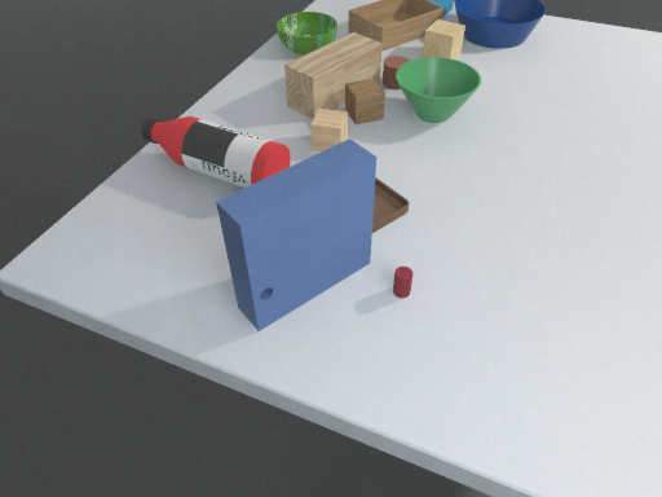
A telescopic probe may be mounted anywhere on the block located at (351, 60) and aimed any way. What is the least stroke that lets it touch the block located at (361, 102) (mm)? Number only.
11
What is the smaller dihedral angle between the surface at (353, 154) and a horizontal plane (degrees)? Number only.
0
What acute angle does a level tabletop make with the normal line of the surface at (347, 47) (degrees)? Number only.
90
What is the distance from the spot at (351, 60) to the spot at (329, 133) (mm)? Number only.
134
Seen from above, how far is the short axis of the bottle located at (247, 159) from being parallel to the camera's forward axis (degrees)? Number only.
28
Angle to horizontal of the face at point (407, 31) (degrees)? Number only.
90
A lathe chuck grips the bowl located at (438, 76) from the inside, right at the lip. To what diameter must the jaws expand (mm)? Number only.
106
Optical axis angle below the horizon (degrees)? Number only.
45
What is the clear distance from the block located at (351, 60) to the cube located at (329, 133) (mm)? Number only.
32
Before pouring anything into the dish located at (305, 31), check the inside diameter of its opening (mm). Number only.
93
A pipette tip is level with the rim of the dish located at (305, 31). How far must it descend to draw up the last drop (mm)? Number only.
35
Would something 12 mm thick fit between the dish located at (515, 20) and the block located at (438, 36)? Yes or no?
yes
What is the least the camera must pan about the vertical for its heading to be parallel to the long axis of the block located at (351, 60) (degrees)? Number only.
44
